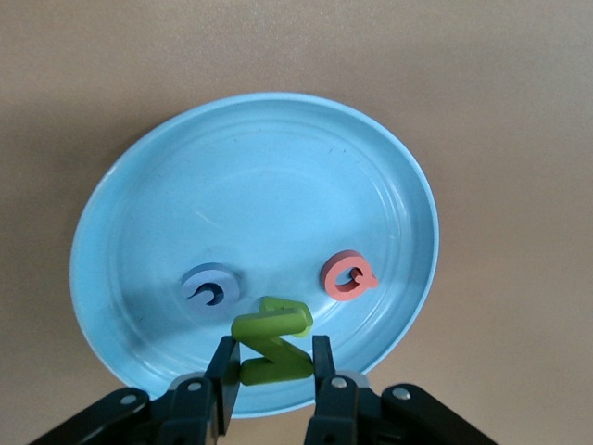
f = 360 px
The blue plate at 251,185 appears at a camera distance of 19.4 cm.
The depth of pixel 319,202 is 20.7 cm.
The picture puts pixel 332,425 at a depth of 8.9 cm.
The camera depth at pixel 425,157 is 21.7 cm.
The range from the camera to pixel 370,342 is 24.1 cm.
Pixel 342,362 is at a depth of 24.4 cm.
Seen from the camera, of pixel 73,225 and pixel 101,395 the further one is pixel 101,395.
